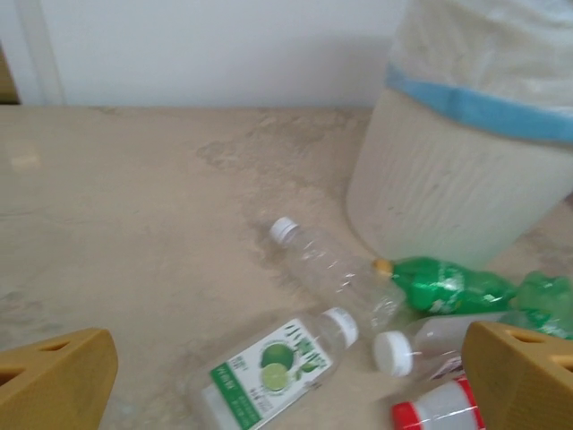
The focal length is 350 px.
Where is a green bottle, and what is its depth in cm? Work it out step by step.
Location: (439, 287)
Edges: (386, 275), (508, 303)
Apparent size = sqrt((508 - 386)^2 + (303 - 275)^2) = 125 px
Physical size ≈ 13.8 cm
Distance = focal length * physical size / apparent size = 350 * 13.8 / 125 = 38.6 cm
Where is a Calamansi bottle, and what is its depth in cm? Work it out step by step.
Location: (245, 387)
Edges: (254, 337), (294, 402)
Apparent size = sqrt((294 - 254)^2 + (402 - 337)^2) = 76 px
Physical size ≈ 6.1 cm
Distance = focal length * physical size / apparent size = 350 * 6.1 / 76 = 28.1 cm
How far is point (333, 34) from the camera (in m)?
0.646
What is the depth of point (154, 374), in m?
0.305
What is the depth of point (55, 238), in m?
0.384
